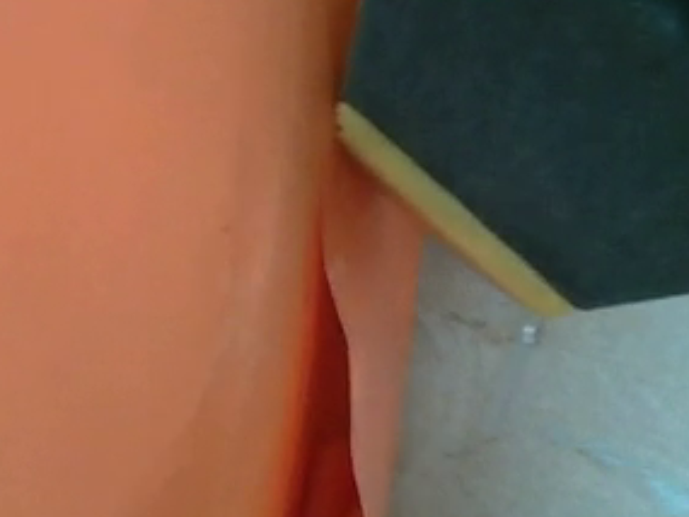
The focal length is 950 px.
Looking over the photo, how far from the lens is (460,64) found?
3.80 inches

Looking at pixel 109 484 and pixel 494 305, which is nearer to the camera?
pixel 109 484

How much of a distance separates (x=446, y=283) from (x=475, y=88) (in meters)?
0.083

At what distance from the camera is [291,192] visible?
0.367 feet

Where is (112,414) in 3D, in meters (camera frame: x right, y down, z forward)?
(-0.028, 0.019, 0.110)

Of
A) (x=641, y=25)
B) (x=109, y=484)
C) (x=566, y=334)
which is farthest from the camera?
(x=566, y=334)

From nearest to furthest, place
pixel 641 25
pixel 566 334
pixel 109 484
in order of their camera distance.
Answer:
pixel 641 25, pixel 109 484, pixel 566 334

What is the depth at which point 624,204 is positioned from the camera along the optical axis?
9.7 cm

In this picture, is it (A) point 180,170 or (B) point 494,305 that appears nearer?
(A) point 180,170

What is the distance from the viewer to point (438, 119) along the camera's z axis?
102mm

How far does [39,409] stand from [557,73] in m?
0.070

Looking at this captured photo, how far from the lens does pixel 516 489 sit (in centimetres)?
16.9

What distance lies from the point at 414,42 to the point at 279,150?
0.023m

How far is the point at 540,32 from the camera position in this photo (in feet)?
0.293

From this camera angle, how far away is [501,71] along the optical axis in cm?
9.4

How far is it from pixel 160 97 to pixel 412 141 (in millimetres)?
32

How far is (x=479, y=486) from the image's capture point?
170mm

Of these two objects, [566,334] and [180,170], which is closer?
[180,170]

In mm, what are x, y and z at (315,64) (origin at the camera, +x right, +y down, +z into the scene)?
(-4, -23, 114)

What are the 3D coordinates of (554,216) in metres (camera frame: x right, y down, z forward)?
(0.022, -0.004, 0.103)

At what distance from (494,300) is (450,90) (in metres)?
0.081

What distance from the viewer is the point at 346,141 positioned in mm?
112

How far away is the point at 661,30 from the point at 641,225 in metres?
0.022
